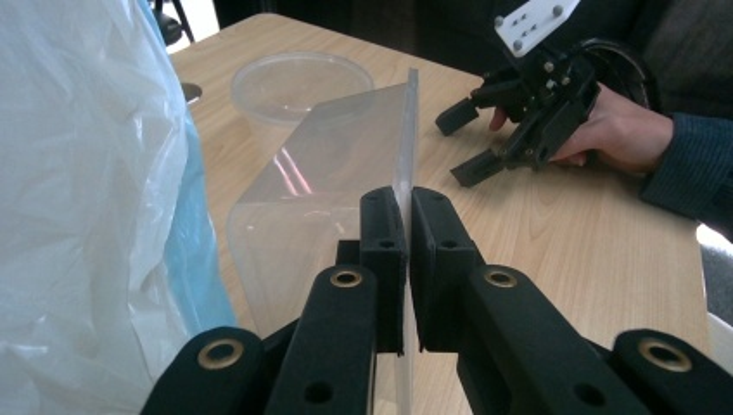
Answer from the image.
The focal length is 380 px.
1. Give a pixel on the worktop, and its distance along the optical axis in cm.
(562, 223), 31.7 cm
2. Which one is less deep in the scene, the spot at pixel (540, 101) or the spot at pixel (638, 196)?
the spot at pixel (540, 101)
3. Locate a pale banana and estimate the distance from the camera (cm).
not in frame
